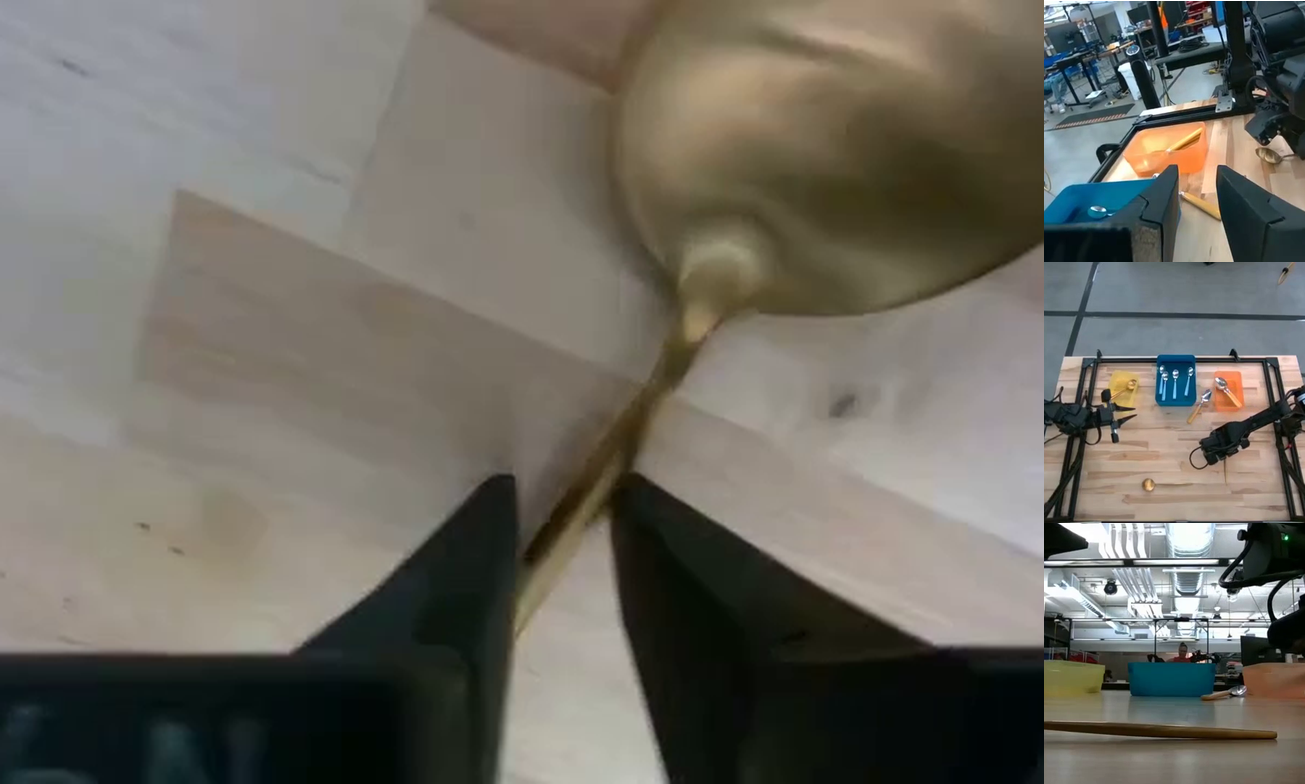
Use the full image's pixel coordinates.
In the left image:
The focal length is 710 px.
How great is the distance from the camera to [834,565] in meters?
0.11

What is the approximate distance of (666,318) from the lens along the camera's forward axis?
0.289ft

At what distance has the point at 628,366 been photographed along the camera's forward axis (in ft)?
0.31

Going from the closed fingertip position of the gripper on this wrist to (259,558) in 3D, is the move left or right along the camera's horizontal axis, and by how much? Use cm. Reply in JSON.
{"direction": "left", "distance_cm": 5.0}

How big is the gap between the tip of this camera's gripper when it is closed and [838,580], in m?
0.04

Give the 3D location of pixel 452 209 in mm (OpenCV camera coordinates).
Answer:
(-8, -22, 84)

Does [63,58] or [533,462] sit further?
[533,462]

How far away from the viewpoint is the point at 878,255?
0.08 m

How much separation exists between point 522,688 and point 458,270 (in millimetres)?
75

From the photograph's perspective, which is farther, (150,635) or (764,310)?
(150,635)

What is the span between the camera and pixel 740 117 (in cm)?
7.5

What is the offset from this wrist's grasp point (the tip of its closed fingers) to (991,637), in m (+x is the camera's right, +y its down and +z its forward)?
(0.068, 0.023, 0.007)

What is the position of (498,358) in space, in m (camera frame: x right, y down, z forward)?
(-0.003, -0.004, 0.093)

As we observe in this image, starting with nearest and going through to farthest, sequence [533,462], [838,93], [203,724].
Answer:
[203,724], [838,93], [533,462]

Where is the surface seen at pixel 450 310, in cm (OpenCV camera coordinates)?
(-0.9, -1.0, 9.0)

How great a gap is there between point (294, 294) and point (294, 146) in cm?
1.8

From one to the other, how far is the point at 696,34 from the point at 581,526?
0.213 feet

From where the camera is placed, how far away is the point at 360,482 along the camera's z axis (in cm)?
10.2

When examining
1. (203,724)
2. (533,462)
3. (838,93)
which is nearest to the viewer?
(203,724)

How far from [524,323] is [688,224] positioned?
0.078 ft

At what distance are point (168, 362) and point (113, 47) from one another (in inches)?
1.50

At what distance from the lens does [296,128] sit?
79 millimetres

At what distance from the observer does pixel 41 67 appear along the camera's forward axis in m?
0.08

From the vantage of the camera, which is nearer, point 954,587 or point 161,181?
point 161,181

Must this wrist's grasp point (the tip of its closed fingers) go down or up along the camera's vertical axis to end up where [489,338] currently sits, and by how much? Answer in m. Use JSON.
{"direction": "up", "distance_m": 0.024}

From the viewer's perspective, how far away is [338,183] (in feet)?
0.27

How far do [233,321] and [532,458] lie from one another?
4.4 cm
